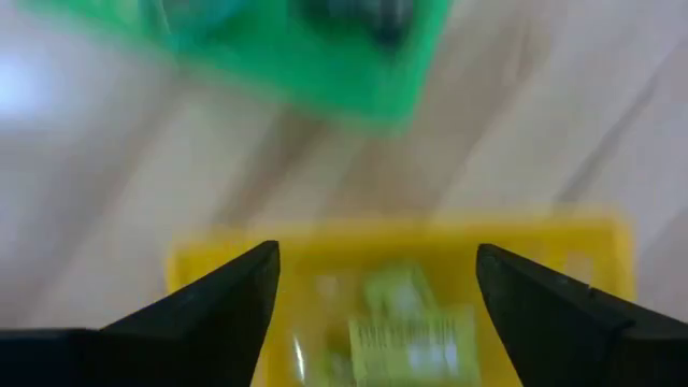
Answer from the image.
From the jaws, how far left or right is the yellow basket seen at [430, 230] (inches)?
1.1 inches to the right.
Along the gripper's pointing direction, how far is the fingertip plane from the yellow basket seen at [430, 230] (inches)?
Estimated 2.0 inches.
